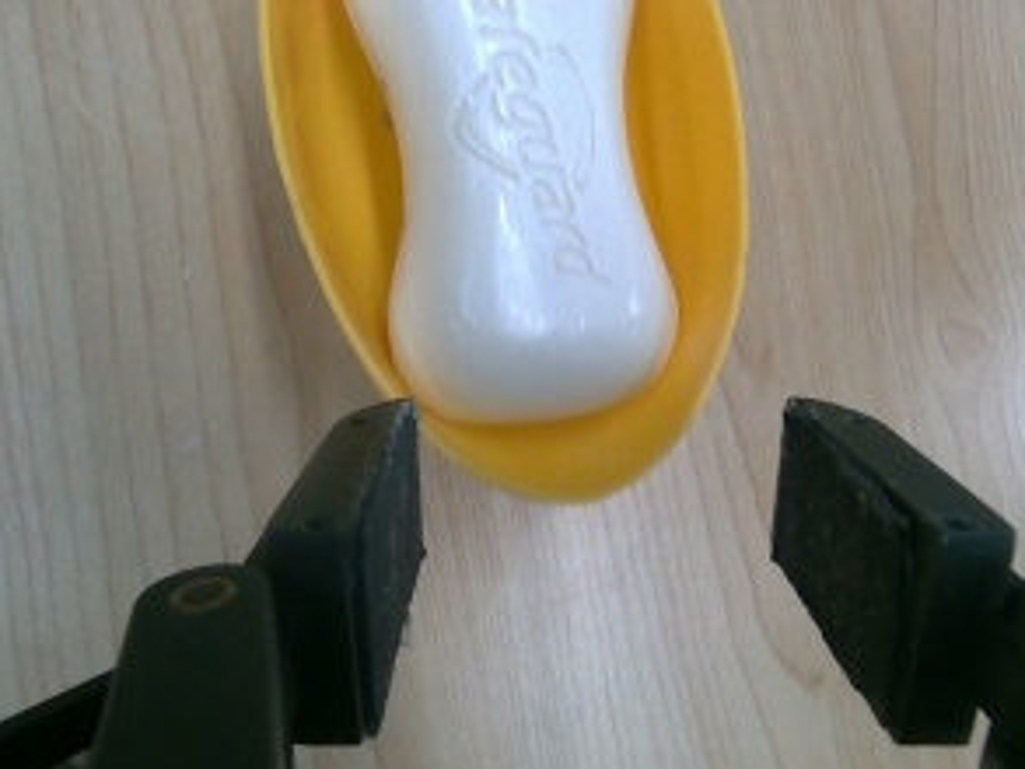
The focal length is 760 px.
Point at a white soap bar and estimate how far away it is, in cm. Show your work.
Location: (533, 298)
Edges: (406, 215), (635, 186)
Size in pixels = √((635 - 406)² + (215 - 186)²) = 231 px
Actual size ≈ 3.9 cm
Depth = focal length · actual size / size in pixels = 760 · 3.9 / 231 = 12.8 cm
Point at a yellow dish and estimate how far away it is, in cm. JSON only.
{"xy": [561, 463], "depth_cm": 13.0}
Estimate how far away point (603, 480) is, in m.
0.128
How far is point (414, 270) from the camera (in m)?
0.125
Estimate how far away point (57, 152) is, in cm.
15.6
